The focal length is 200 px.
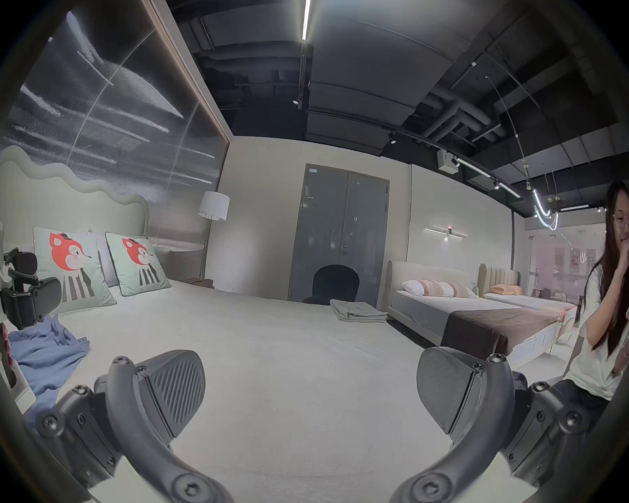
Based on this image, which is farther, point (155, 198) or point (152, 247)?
point (155, 198)

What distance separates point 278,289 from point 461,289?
2959mm

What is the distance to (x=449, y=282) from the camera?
282.4 cm

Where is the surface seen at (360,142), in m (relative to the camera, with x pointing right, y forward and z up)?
(0.759, 2.870, 1.810)

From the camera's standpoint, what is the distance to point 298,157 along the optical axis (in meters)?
2.975

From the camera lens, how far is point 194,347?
490 millimetres

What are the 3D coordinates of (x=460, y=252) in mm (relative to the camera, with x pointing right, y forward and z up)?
(2885, 3177, -1)

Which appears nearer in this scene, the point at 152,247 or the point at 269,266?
the point at 152,247

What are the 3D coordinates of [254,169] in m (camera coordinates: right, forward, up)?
(-0.971, 2.910, 1.341)

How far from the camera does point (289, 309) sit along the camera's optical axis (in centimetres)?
113.3

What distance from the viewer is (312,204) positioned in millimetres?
2983

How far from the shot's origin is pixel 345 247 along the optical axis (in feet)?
9.939

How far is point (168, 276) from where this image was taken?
72.44 inches

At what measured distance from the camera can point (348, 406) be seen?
1.165 feet

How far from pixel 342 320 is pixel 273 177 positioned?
258.3cm

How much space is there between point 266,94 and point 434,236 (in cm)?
405.0

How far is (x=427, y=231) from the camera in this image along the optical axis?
313.2 cm

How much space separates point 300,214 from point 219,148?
171.9cm

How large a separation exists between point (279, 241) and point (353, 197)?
4.468 ft

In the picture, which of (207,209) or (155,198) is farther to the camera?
(207,209)

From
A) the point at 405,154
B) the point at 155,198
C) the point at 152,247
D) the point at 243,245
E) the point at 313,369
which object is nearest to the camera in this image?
the point at 313,369

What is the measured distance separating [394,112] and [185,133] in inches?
99.84

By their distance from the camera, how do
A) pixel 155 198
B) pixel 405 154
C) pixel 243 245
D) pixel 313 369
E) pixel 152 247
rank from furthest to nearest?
1. pixel 405 154
2. pixel 243 245
3. pixel 155 198
4. pixel 152 247
5. pixel 313 369
